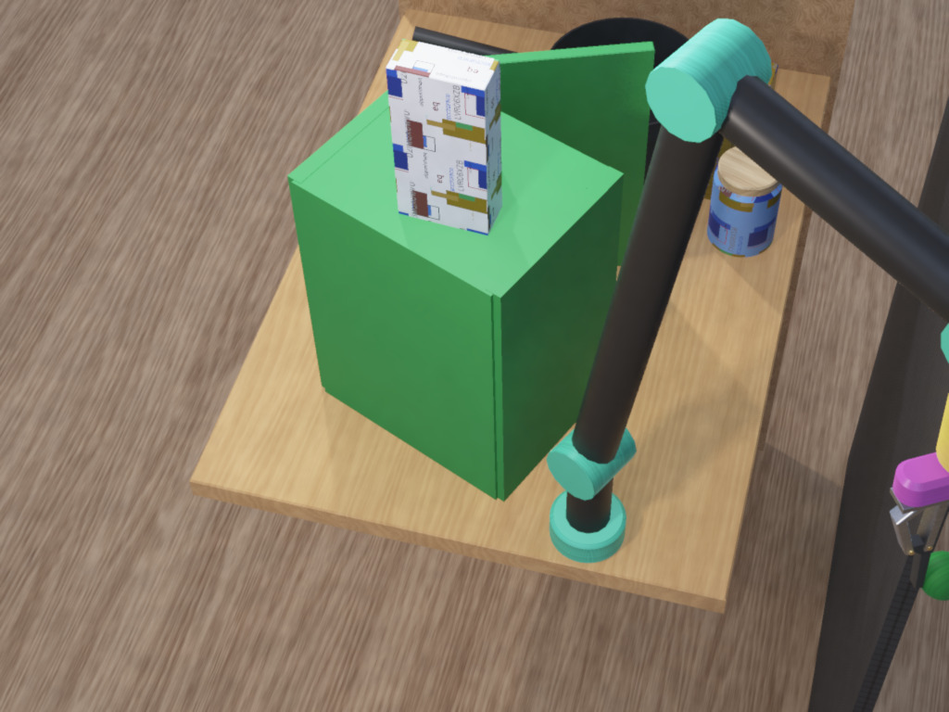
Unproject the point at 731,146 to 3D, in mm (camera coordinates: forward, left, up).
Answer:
(1908, -306, 249)

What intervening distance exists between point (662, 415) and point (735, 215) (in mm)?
263

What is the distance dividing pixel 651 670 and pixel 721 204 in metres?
0.95

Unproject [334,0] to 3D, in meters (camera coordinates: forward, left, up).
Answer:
(3.576, 0.313, 0.793)

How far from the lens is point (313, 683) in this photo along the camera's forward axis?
99.85 inches

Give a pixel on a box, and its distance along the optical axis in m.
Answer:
(446, 135), 1.419 m

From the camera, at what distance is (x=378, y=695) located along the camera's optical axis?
2520 mm

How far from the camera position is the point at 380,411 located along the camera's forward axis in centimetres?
175.9

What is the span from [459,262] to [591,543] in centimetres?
34.8

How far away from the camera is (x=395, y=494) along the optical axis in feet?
5.67

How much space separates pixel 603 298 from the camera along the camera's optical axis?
1668 mm

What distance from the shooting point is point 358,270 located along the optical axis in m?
1.58

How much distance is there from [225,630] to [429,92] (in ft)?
4.71

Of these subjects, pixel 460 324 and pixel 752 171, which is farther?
pixel 752 171

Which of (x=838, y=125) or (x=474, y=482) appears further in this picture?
(x=838, y=125)

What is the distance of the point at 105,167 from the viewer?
326.6cm

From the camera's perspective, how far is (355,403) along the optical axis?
1.79 m

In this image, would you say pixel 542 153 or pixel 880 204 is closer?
pixel 880 204
